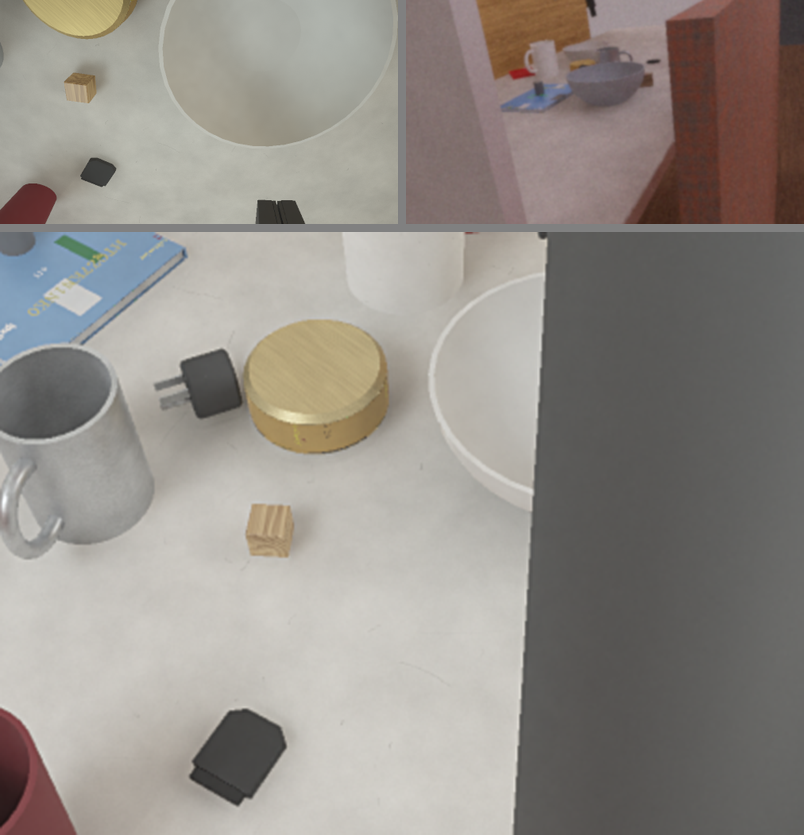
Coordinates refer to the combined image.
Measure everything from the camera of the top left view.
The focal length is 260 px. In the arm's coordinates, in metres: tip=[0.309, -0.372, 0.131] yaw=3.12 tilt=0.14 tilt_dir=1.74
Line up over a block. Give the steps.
Block: pixel (80, 87)
Where the gripper would land: (244, 76)
Gap right in the picture ≈ -0.158 m
Gap up in the picture ≈ -0.004 m
Picture right, in the arm's axes = (cos(yaw), sin(yaw)) = (cos(3.12), sin(3.12)) = (-1.000, 0.022)
Picture up, in the arm's axes = (-sin(yaw), cos(yaw)) = (-0.022, -1.000)
Move = gap right * picture right + gap up * picture up = -0.158 * (-1.000, 0.022) + (-0.004) * (-0.022, -1.000) = (0.158, 0.001) m
New position = tip + move = (0.309, -0.372) + (0.158, 0.001) = (0.467, -0.371) m
Length of the move = sqrt(0.158^2 + 0.001^2) = 0.158 m
Lined up before the move (within 0.02 m)? 0.158 >= 0.02, so no
